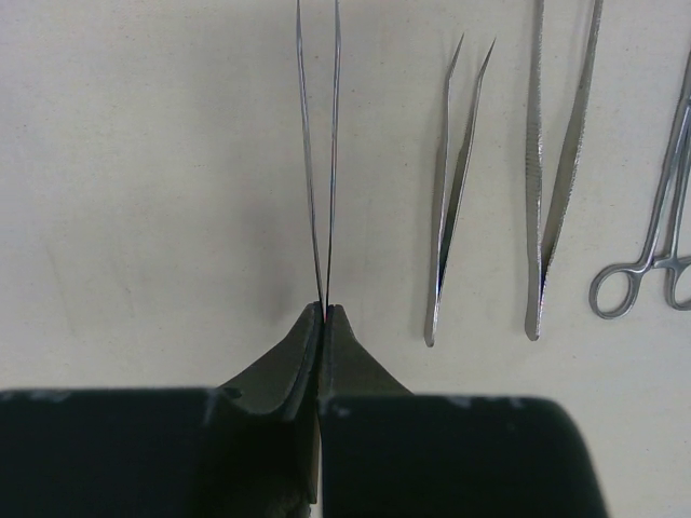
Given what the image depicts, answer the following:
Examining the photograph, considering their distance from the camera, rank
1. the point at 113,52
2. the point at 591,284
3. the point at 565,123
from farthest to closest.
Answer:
the point at 591,284 > the point at 565,123 > the point at 113,52

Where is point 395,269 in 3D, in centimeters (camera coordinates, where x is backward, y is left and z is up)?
(-17.5, -2.2, -0.2)

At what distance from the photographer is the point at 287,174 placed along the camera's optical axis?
0.517 feet

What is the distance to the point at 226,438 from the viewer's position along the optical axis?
0.120ft

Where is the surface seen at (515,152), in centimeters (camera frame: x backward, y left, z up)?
(-16.2, -6.6, 4.3)

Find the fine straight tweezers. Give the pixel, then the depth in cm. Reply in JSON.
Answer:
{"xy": [332, 194], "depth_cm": 16.2}

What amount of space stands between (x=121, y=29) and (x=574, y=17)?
0.15 meters

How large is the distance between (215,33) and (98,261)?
9.4 cm

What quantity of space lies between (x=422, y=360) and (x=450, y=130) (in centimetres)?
10.0

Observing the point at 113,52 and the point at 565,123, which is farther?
the point at 565,123

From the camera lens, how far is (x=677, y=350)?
0.663 feet

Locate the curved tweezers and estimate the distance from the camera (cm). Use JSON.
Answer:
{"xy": [437, 292], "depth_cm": 18.0}

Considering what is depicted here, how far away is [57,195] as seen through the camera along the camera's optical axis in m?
0.15

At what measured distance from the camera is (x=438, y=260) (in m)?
0.17

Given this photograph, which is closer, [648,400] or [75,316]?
[75,316]

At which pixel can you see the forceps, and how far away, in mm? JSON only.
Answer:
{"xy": [538, 292], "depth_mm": 184}

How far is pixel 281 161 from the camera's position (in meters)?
0.16

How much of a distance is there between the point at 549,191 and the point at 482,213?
1.11 inches

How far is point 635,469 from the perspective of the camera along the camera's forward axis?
0.23m

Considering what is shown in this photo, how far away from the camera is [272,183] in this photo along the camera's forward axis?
0.16m
